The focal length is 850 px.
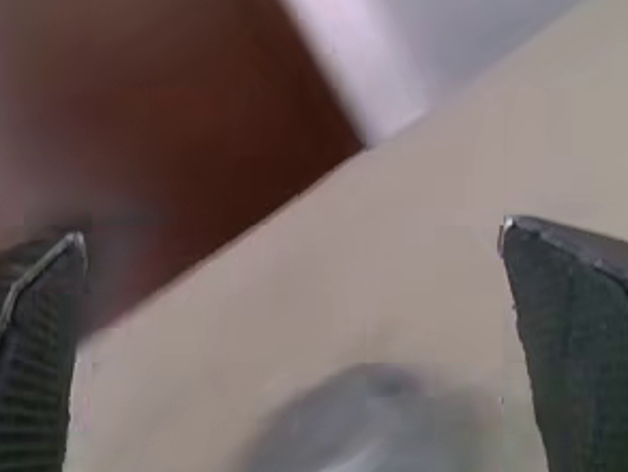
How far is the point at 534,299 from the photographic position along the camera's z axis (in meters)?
0.100

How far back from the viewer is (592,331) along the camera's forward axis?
8.5cm

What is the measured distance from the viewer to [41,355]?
3.17 inches

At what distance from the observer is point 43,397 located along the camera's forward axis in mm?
81

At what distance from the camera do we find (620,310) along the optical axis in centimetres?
7.9

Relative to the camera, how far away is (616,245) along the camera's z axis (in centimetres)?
9.0

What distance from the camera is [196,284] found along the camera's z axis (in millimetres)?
809

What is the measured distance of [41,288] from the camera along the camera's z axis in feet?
0.267

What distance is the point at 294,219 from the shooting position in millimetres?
829
